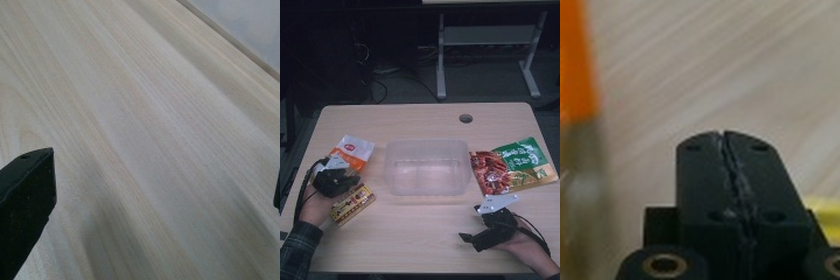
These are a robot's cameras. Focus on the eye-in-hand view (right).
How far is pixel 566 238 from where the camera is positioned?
12.3 cm

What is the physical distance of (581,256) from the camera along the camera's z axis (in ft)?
0.407

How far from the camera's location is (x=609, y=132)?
6.52 inches

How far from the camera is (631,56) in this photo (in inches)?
6.96

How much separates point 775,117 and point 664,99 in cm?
3.4

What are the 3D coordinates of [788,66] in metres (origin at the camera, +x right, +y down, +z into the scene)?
(0.028, -0.023, 0.175)

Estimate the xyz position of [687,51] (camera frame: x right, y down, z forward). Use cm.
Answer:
(-0.4, -2.9, 17.8)

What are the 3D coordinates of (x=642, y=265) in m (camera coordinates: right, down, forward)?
(-0.008, 0.017, 0.071)

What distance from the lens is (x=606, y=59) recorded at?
0.177 metres

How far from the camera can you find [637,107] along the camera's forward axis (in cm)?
16.9

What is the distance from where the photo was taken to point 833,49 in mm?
178

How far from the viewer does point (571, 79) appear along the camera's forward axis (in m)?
0.133

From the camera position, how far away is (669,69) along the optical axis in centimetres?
17.5
